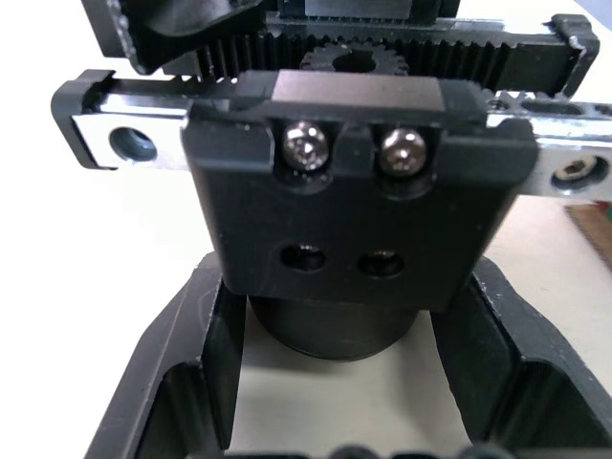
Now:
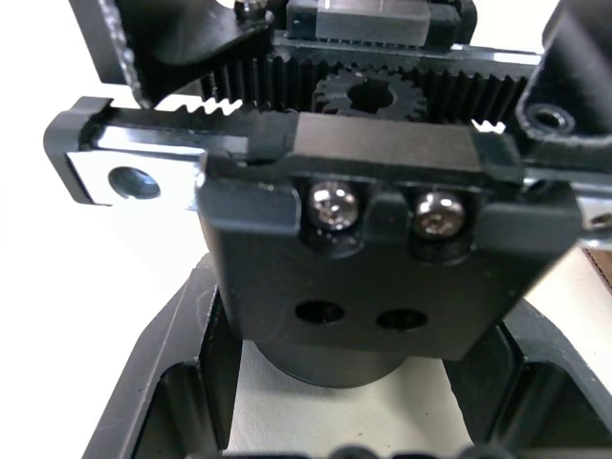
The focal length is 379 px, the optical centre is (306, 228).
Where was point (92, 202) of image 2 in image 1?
[96, 165]
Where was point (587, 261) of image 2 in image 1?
[572, 227]
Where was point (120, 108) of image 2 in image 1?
[120, 79]
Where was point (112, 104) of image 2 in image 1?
[113, 76]
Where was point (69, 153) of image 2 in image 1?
[74, 116]
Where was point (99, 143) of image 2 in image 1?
[101, 108]
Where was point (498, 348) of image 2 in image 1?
on the gripper
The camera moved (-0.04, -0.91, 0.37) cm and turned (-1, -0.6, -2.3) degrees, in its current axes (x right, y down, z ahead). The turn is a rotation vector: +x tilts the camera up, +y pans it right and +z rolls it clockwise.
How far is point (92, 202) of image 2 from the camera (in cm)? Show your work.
In image 1: (96, 165)
Lens distortion: small
Corrected for the turn = (96, 165) rotated by (1, 0.6, 2.3) degrees = (103, 150)
Parallax in y = 150 - 202 = -52 px
Pixels from centre = 150 - 228 = -78 px
Depth = (focal length * move down - pixels from centre * move ahead) / parallax = (379 * (-0.91) - (-78) * 0.37) / (-52) = (-344.89 - (-28.86)) / (-52) = -316.03 / (-52) = 6.1 cm
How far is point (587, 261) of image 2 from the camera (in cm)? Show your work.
In image 1: (572, 227)
Lens distortion: small
Corrected for the turn = (572, 227) rotated by (1, 0.6, 2.3) degrees = (578, 231)
Parallax in y = 231 - 261 = -30 px
Pixels from centre = 231 - 228 = 3 px
Depth = (focal length * move down - pixels from centre * move ahead) / parallax = (379 * (-0.91) - 3 * 0.37) / (-30) = (-344.89 - 1.11) / (-30) = -346 / (-30) = 11.5 cm
